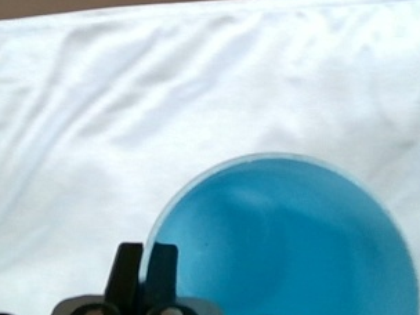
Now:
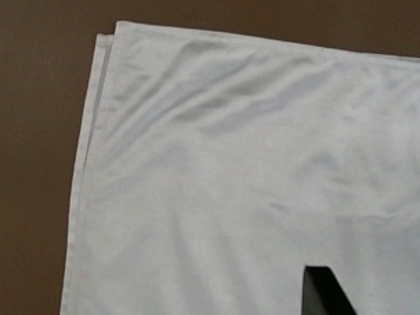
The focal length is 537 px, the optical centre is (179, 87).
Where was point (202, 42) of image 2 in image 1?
[88, 26]
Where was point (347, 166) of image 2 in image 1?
[306, 138]
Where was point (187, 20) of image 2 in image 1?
[61, 1]
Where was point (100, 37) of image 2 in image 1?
out of view
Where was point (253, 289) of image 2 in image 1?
out of view
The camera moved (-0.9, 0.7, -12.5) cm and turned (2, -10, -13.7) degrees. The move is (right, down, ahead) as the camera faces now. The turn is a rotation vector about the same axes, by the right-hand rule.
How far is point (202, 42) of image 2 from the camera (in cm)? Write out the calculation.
Match in image 1: (88, 26)
Lens distortion: small
Corrected for the turn = (88, 26) rotated by (-2, 10, 13.7) degrees = (196, 37)
Parallax in x = 196 − 202 = -6 px, too small to triangulate
Estimated depth ≈ 51.4 cm
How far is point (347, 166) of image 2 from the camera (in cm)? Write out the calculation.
Match in image 1: (306, 138)
Lens distortion: small
Corrected for the turn = (306, 138) rotated by (-2, 10, 13.7) degrees = (391, 202)
Parallax in x = 391 − 347 = 44 px
Pixels from centre = 391 − 179 = 212 px
Depth = (focal length × move right − pixels from centre × move ahead) / parallax = (537 × (-0.9) − 212 × (-12.5)) / 44 = (-483.3 − (-2650)) / 44 = 2166.7 / 44 = 49.2 cm
